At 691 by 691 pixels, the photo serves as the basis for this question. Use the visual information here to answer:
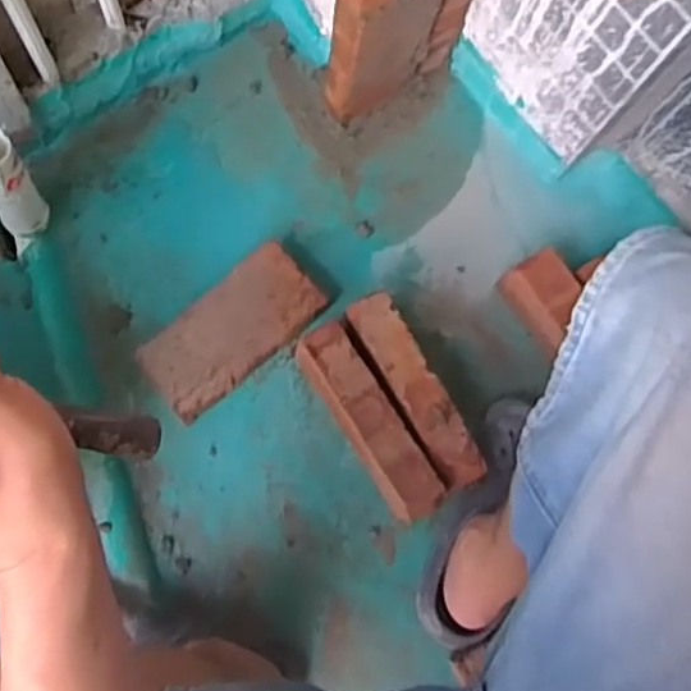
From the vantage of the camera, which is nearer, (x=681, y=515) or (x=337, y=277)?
(x=681, y=515)

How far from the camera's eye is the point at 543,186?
99.2cm

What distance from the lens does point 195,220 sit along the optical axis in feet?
3.133

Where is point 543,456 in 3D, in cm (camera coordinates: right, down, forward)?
(14.4, 8.0, 61.0)

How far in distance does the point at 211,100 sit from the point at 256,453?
17.87 inches

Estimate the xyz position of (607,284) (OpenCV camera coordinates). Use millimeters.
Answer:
(186, -45, 588)

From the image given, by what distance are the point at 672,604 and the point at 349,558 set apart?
447mm

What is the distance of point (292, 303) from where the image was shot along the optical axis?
902 millimetres

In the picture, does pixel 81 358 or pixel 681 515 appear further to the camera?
pixel 81 358

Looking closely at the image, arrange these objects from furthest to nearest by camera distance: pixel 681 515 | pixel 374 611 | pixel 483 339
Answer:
1. pixel 483 339
2. pixel 374 611
3. pixel 681 515

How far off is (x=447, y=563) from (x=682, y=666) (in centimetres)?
38.2

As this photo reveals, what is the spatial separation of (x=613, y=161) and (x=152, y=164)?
0.567m

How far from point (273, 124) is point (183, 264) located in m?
0.215

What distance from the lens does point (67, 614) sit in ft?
1.070

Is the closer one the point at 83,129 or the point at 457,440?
the point at 457,440

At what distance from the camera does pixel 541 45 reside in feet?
2.807

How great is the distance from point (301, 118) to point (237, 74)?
105 millimetres

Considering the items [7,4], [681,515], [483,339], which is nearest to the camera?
[681,515]

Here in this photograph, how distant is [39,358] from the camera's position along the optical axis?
35.76 inches

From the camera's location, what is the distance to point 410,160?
1.004 m

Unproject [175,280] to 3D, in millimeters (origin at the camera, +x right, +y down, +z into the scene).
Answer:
(-206, -79, 941)

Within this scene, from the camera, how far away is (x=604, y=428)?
0.552 metres

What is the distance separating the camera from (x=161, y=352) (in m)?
0.881
